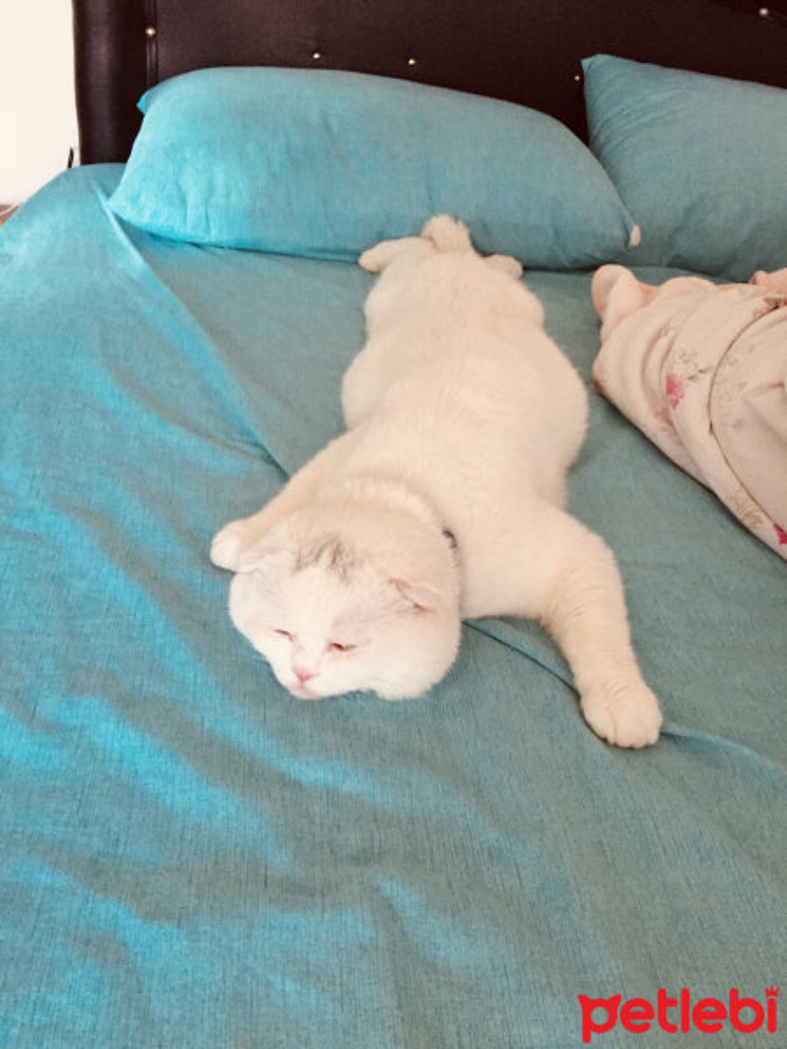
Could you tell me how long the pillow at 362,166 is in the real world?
Approx. 58.1 cm.
